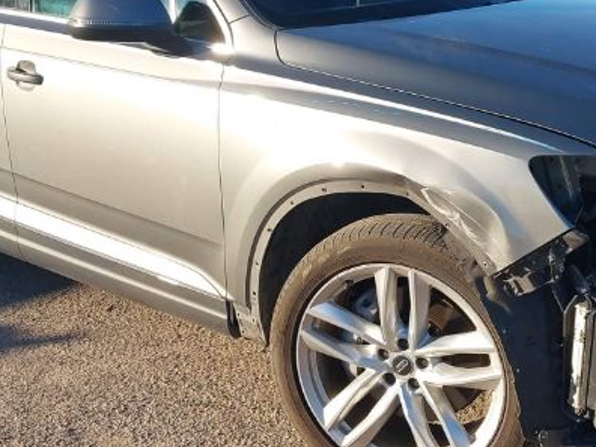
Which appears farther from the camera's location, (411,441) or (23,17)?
(23,17)

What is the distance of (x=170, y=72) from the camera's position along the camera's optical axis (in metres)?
3.56

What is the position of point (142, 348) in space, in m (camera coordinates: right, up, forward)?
(-0.62, -0.49, 4.34)

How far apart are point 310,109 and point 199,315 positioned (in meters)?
0.91

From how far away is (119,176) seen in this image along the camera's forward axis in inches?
149

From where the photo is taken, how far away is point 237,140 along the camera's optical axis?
3.35m

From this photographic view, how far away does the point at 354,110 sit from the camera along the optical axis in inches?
121

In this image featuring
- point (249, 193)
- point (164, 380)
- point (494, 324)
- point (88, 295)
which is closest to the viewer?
point (494, 324)

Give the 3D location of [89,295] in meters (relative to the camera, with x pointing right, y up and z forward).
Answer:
(-0.93, -0.32, 4.91)

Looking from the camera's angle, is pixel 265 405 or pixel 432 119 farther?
pixel 265 405

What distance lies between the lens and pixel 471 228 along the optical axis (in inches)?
110

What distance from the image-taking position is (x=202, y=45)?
351 cm

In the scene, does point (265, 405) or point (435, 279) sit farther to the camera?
point (265, 405)

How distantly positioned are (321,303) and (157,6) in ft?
3.62

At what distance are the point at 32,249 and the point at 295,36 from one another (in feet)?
5.13

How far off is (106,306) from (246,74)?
5.85ft

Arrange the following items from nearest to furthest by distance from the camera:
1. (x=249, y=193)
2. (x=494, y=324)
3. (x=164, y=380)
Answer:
(x=494, y=324) < (x=249, y=193) < (x=164, y=380)

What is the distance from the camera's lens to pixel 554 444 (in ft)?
9.24

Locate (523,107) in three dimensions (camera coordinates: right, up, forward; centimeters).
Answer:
(61, 31, 285)

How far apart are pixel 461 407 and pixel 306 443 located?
0.54 m

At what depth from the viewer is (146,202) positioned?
12.2 ft

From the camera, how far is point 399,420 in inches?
130

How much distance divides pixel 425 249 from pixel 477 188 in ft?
0.81
